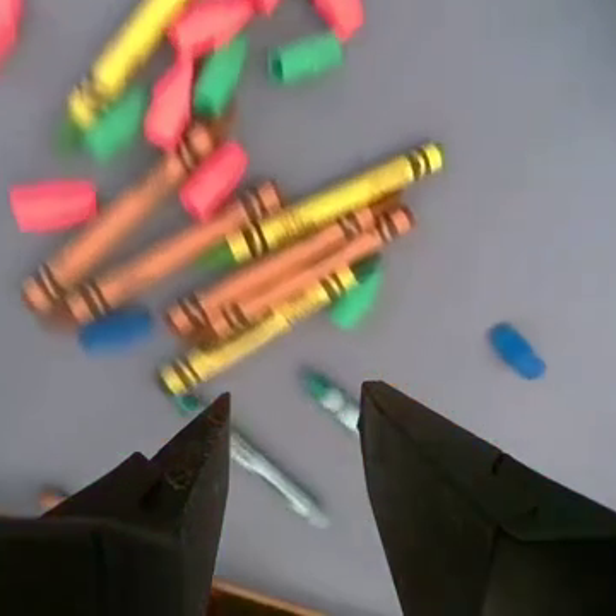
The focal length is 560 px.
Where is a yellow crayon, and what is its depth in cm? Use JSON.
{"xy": [418, 163], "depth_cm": 19.0}
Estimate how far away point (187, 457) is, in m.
0.073
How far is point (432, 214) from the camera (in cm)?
20.5
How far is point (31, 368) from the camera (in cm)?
20.3
